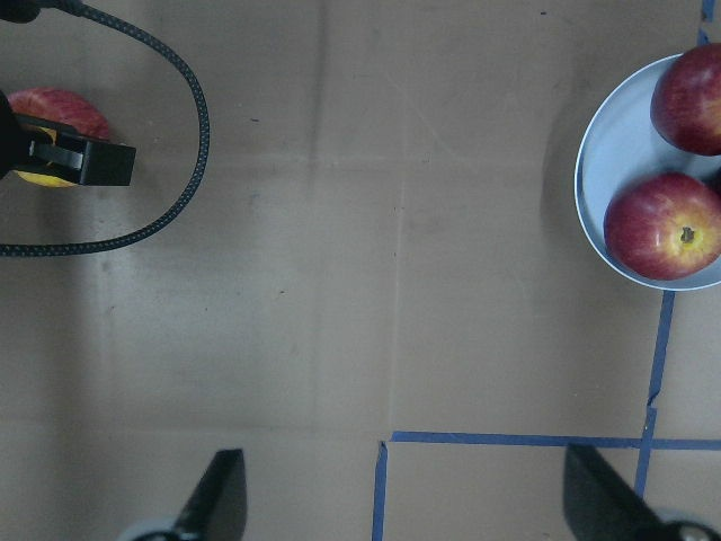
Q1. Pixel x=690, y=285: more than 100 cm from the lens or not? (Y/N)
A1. N

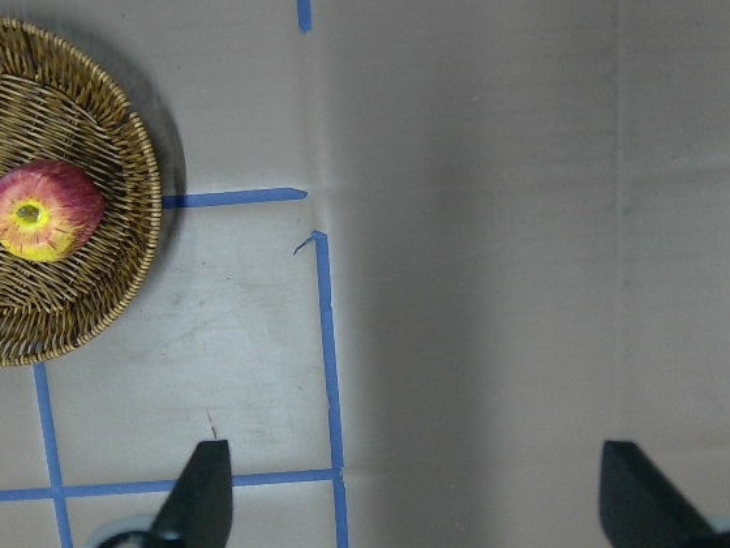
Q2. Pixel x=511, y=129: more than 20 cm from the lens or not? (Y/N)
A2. Y

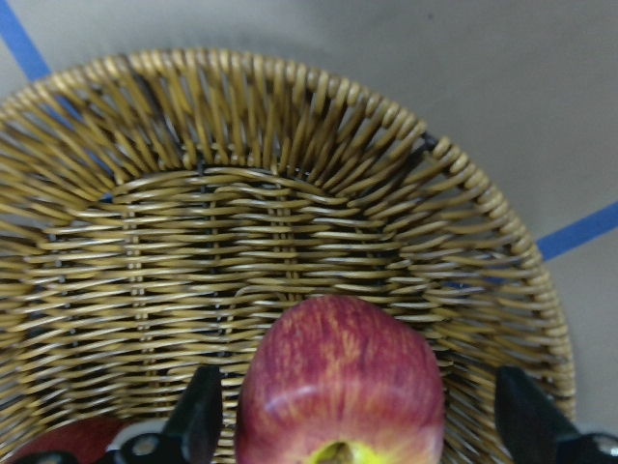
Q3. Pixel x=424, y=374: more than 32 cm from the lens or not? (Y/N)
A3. N

